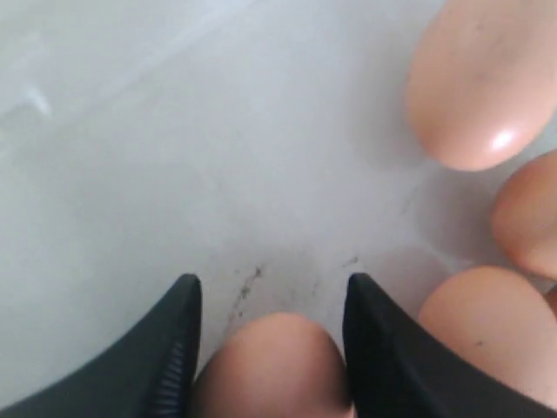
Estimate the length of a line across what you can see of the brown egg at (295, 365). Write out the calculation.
Actual span ≈ 2.4 cm
Edges: (206, 365), (344, 365)
Apparent span = 344 - 206 = 138 px
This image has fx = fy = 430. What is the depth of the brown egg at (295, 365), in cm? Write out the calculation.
Depth = focal length × actual span / apparent span = 430 × 2.4 / 138 = 7.5 cm
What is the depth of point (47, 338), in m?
0.13
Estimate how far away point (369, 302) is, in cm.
9.9
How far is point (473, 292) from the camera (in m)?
0.13
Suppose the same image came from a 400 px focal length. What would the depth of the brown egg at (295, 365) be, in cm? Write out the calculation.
Depth = focal length × actual span / apparent span = 400 × 2.4 / 138 = 7.0 cm
